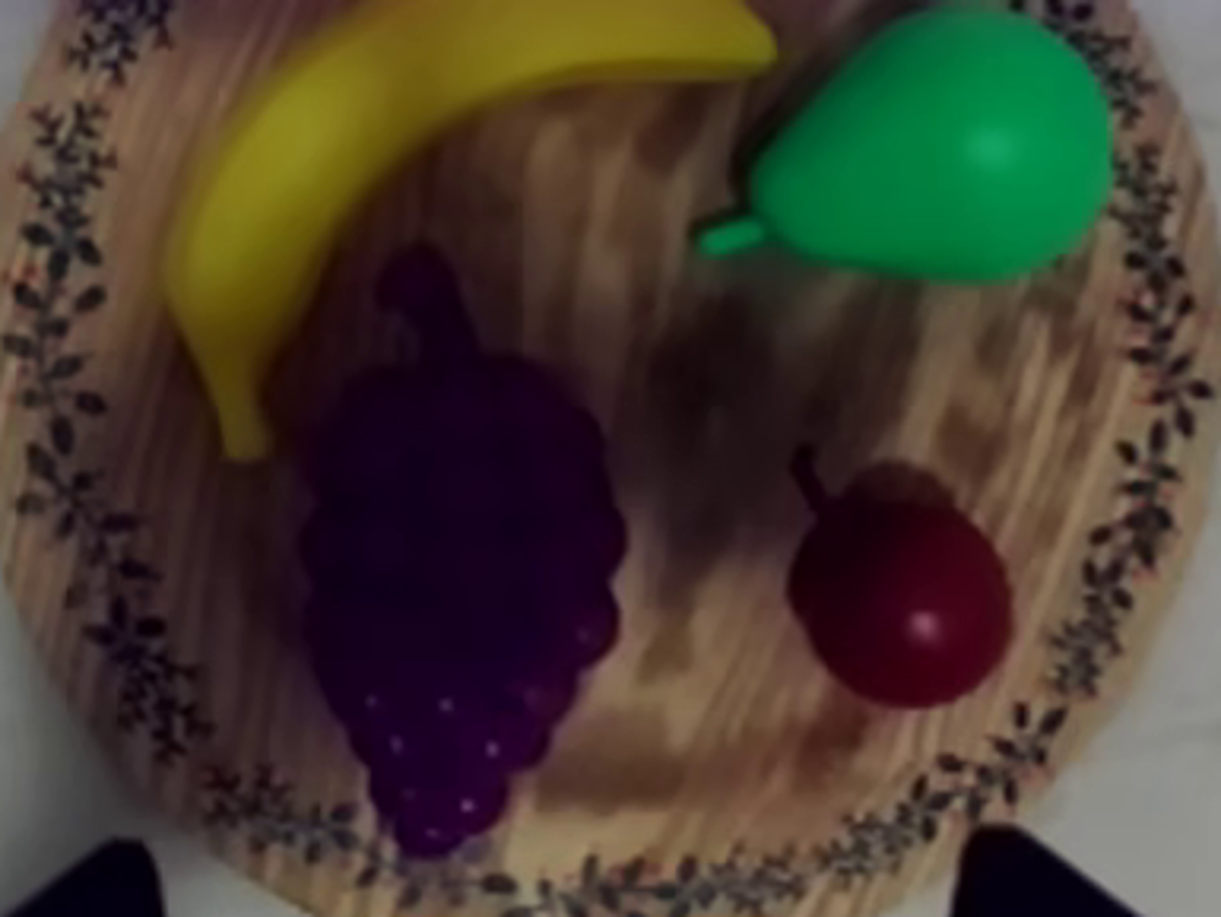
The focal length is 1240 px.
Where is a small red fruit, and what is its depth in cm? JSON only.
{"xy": [899, 598], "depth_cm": 25.6}
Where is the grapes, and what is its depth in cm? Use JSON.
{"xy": [451, 575], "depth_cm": 23.1}
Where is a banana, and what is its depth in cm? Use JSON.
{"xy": [398, 128], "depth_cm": 22.3}
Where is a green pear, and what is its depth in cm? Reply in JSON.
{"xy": [937, 153], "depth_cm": 22.5}
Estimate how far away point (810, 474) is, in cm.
27.4
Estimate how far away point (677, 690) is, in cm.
28.8
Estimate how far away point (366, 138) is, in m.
0.22
